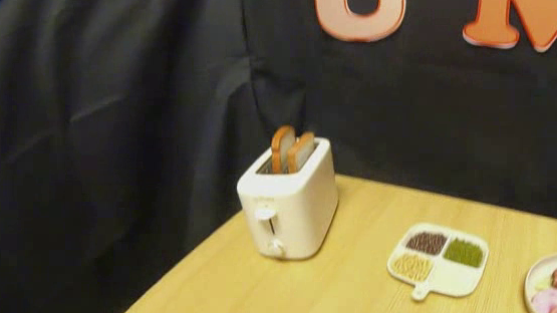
[request] Is it point (355, 174) or point (280, 188) that's farther from the camera?
[reply] point (355, 174)
[request] Point (201, 198) and point (346, 219): which is further from the camera?
[reply] point (201, 198)
[request] What is the distance between the camera and point (165, 219)? Use millimeters. Number only.
[reply] 1059
[request] From where this photo was taken, how far away is point (422, 13)? Use millimeters. Number only.
[reply] 651
